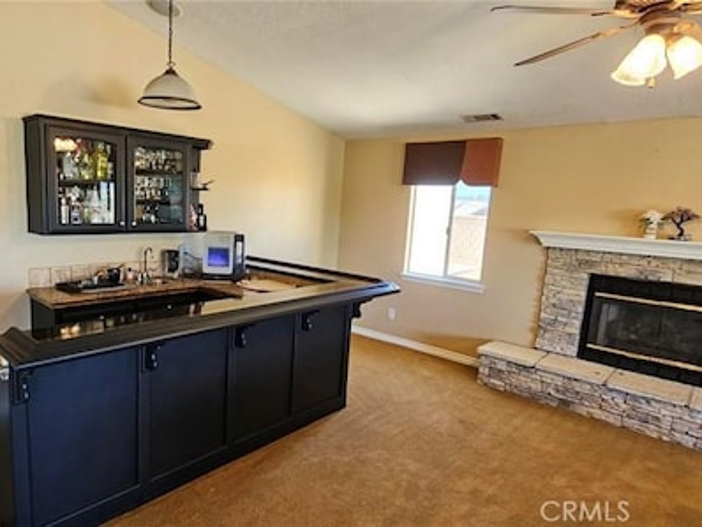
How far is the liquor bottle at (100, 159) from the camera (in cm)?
332.0
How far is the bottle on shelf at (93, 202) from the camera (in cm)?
334.4
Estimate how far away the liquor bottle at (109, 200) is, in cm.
340.4
